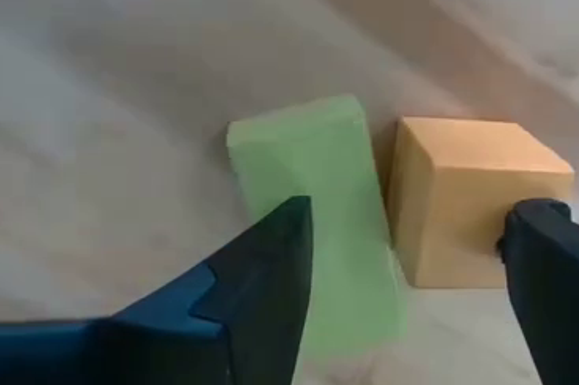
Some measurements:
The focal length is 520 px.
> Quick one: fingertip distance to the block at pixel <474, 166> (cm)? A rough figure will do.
Estimated at 2cm.
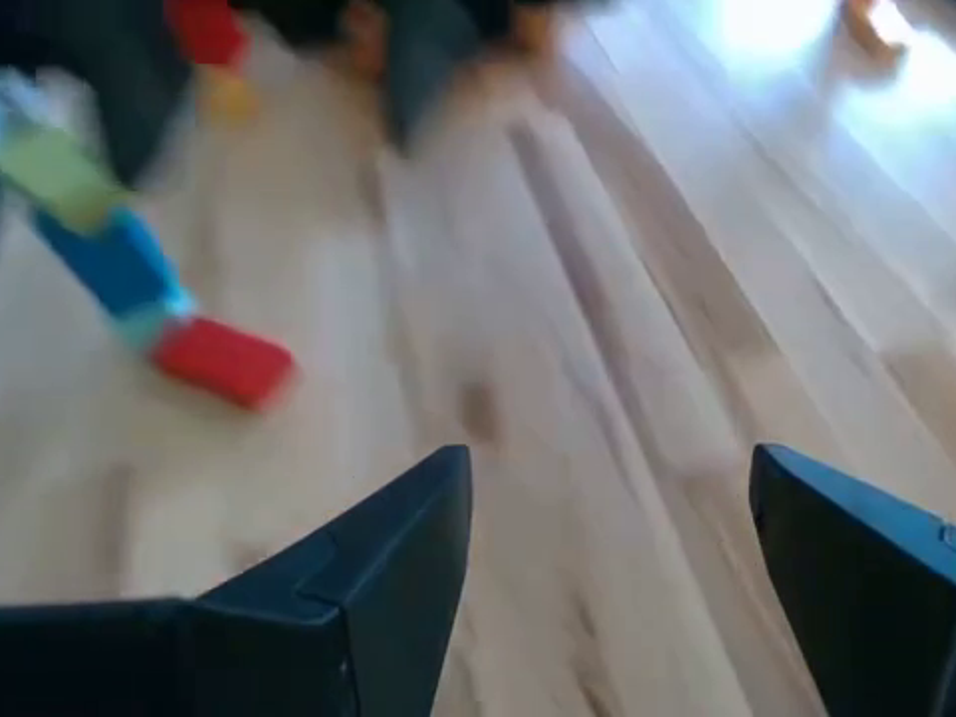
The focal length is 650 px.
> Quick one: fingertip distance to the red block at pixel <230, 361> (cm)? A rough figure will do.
Estimated at 26cm.
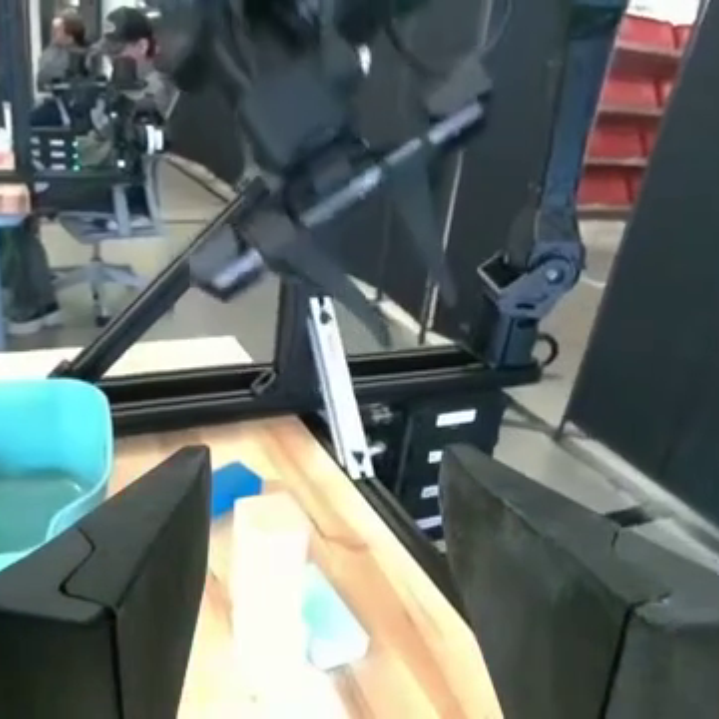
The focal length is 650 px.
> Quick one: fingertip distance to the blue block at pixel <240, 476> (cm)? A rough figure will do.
Estimated at 38cm.
